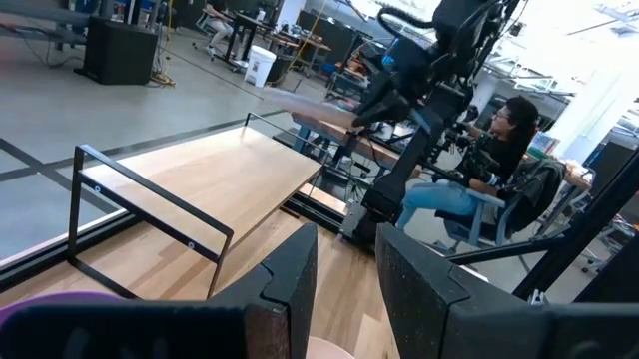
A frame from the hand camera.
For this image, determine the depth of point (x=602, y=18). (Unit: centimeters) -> 394.5 cm
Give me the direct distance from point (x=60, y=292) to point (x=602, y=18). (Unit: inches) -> 221.2 in
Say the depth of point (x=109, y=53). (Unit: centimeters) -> 319.9 cm
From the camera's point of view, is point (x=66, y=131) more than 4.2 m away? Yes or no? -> no
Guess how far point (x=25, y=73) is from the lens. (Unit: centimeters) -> 282.6 cm
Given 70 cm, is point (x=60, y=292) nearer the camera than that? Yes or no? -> yes
